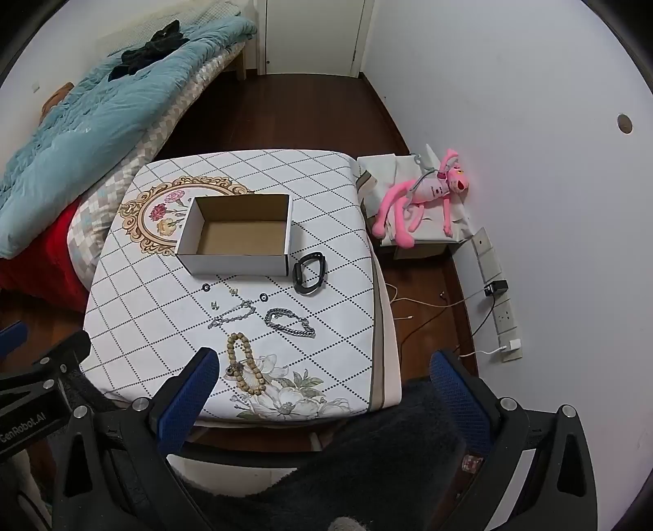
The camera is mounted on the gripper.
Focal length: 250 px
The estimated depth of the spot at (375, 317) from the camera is 40.9 centimeters.
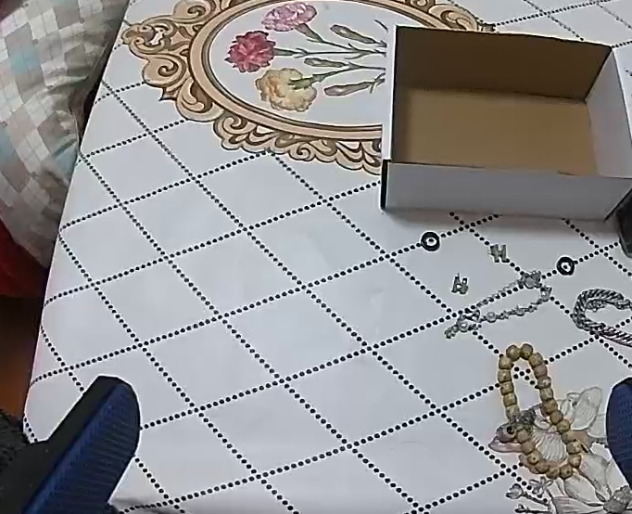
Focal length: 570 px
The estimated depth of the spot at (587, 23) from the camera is 46.8 centimeters.
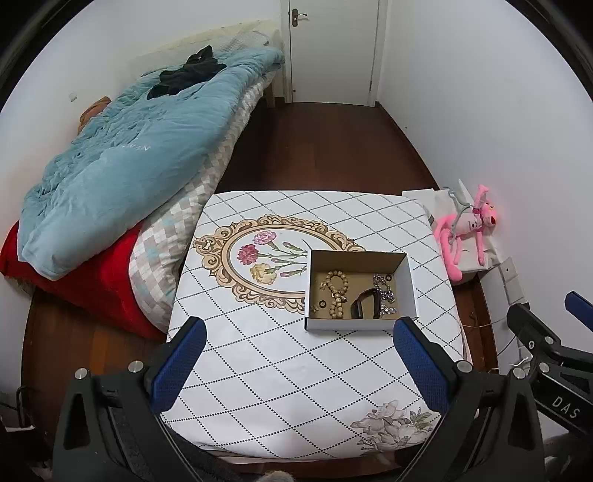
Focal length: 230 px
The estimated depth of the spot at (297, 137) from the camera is 153.2 centimeters.
